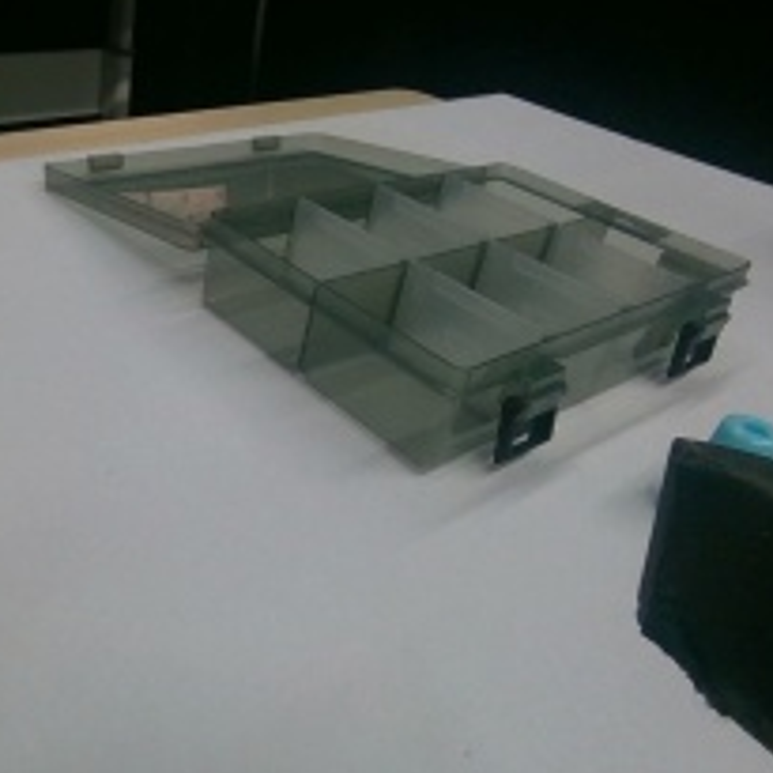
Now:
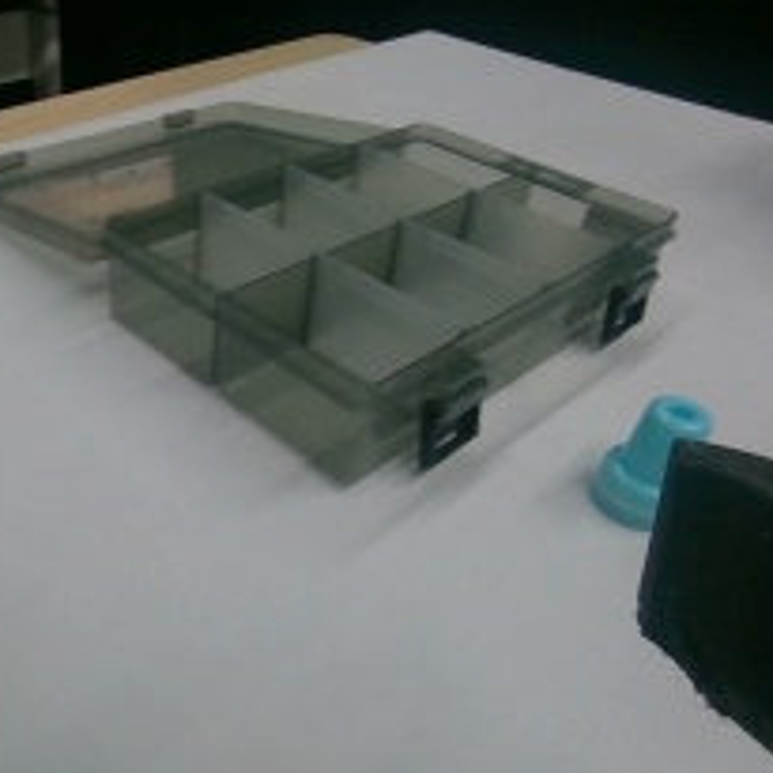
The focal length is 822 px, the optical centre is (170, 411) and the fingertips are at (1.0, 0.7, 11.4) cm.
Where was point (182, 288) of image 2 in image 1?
[281, 277]
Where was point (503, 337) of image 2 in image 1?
[584, 348]
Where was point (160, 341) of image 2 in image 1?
[248, 330]
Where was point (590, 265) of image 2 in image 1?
[666, 296]
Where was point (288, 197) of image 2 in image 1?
[376, 214]
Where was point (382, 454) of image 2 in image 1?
[459, 446]
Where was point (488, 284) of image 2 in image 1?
[567, 304]
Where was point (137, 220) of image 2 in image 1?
[237, 217]
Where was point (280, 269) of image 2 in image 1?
[375, 268]
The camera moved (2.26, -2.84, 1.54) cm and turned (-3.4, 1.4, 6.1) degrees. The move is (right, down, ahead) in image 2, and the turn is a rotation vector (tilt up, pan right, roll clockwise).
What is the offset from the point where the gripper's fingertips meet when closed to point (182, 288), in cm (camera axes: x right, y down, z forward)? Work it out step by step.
In image 1: (281, 277)
Lens distortion: small
Corrected for the turn = (281, 277) rotated by (3.4, -1.4, -6.1) degrees = (244, 217)
Shift in y = 217 - 288 = -71 px
Pixels from centre = 217 - 411 = -194 px
Depth = (focal length · move down - pixels from centre · move ahead) / shift = (822 · (-2.84) - (-194) · 1.54) / (-71) = (-2334.48 - (-298.76)) / (-71) = -2035.72 / (-71) = 28.7 cm
Right of the camera = (x - centre x) · depth / focal length = (182 - 170) · 28.7 / 822 = 0.4 cm
Down from the camera = (y - centre y) · depth / focal length = (288 - 411) · 28.7 / 822 = -4.3 cm
From the fingertips = (right, down, depth) - fingertips = (0.4, -4.3, 28.7) - (1.0, 0.7, 11.4) = (-0.6, -5.0, 17.3) cm
Between the fingers? no
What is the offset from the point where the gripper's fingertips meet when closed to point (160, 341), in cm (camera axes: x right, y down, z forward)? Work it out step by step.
In image 1: (248, 330)
Lens distortion: small
Corrected for the turn = (248, 330) rotated by (3.4, -1.4, -6.1) degrees = (217, 274)
Shift in y = 274 - 341 = -67 px
Pixels from centre = 274 - 411 = -137 px
Depth = (focal length · move down - pixels from centre · move ahead) / shift = (822 · (-2.84) - (-137) · 1.54) / (-67) = (-2334.48 - (-210.98)) / (-67) = -2123.5 / (-67) = 31.7 cm
Right of the camera = (x - centre x) · depth / focal length = (160 - 170) · 31.7 / 822 = -0.4 cm
Down from the camera = (y - centre y) · depth / focal length = (341 - 411) · 31.7 / 822 = -2.7 cm
From the fingertips = (right, down, depth) - fingertips = (-0.4, -2.7, 31.7) - (1.0, 0.7, 11.4) = (-1.4, -3.4, 20.3) cm
Between the fingers? no
